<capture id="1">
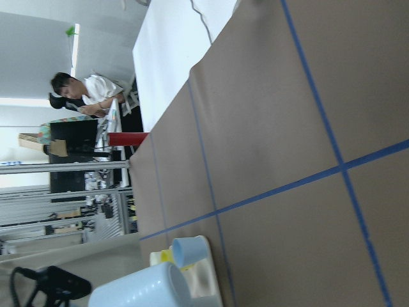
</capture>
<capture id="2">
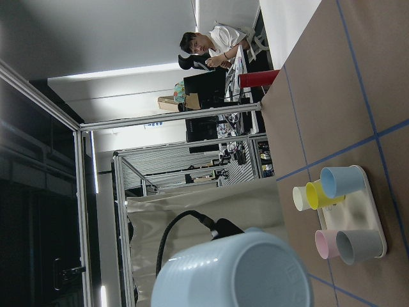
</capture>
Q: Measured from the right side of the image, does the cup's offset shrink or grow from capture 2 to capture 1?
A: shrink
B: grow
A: B
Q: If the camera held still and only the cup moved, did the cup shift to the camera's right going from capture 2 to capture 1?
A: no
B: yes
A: A
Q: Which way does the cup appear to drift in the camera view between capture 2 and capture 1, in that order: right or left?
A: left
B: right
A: A
